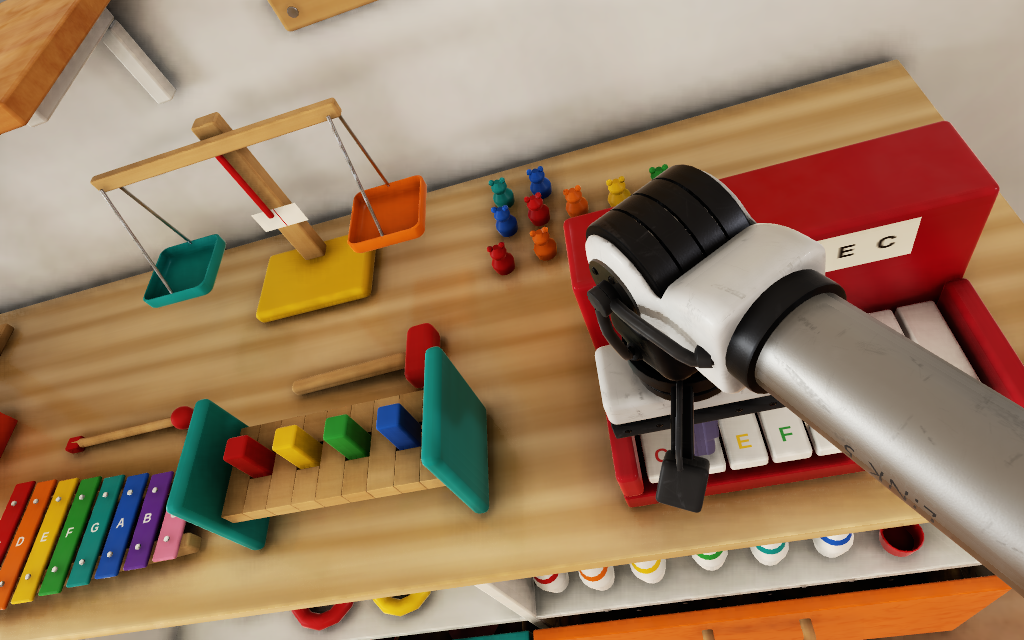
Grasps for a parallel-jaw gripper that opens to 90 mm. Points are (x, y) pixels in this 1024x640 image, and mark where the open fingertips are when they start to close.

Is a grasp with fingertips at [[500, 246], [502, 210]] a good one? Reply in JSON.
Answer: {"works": true}

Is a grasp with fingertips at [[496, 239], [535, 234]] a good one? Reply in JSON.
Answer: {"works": false, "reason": "slips"}

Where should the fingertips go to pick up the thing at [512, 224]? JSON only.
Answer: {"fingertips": [[488, 229], [526, 224]]}

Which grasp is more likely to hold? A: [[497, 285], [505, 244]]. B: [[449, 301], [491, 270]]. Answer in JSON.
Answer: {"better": "A", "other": "misses"}

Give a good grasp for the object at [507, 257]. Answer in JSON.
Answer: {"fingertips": [[482, 279], [526, 251]]}

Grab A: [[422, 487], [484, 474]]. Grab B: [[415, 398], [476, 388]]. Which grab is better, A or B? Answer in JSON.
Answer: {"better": "B", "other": "off_balance"}

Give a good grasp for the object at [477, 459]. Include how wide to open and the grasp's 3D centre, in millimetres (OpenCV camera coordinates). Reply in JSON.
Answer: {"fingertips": [[414, 410], [477, 393]], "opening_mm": 59, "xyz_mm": [-57, 71, 537]}

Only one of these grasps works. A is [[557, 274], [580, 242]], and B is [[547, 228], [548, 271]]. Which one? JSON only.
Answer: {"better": "B", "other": "misses"}

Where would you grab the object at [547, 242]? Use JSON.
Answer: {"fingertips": [[534, 264], [558, 234]]}

